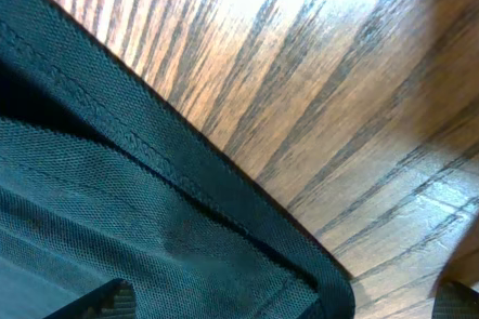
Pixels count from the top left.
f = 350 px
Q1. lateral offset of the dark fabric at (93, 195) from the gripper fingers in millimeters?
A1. Left: 56 millimeters.

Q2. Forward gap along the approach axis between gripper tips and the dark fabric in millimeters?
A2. 18 millimeters.

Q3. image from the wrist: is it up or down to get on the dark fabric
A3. Up.

